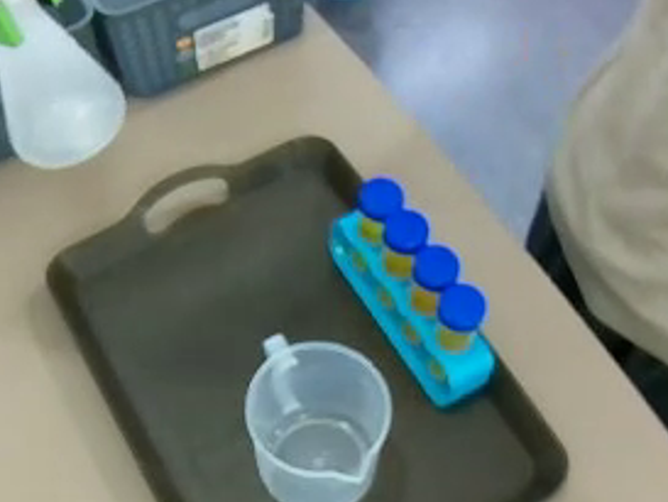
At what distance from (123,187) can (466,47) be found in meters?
1.585

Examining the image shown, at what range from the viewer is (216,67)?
0.908 m

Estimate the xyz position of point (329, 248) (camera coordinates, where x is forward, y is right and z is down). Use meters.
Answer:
(0.778, -0.004, -0.002)

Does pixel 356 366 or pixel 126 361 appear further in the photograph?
pixel 126 361

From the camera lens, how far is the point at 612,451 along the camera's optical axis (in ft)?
2.235

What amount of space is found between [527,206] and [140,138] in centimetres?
127.4

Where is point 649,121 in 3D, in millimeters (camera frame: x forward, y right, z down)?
(672, 250, -105)

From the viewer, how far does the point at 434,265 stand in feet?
2.078

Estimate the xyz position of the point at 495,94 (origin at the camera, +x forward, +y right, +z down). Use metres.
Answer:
(2.154, 0.400, -0.387)

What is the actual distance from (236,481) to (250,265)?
7.68 inches

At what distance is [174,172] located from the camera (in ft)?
2.566

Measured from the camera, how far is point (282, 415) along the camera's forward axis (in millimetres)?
644

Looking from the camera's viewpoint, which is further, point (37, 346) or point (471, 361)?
point (37, 346)

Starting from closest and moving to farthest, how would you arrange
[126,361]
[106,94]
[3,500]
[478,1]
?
[106,94] < [3,500] < [126,361] < [478,1]

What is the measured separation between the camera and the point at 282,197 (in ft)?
2.658

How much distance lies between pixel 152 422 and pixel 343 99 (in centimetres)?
38.0

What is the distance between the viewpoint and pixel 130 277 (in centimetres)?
76.1

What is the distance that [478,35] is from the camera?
7.436 feet

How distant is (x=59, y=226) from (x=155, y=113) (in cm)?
15.7

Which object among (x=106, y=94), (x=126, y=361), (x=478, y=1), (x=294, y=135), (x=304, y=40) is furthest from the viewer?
(x=478, y=1)

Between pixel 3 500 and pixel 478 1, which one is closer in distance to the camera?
pixel 3 500

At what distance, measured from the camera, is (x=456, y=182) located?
82.7cm

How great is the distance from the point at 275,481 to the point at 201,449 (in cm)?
10.6
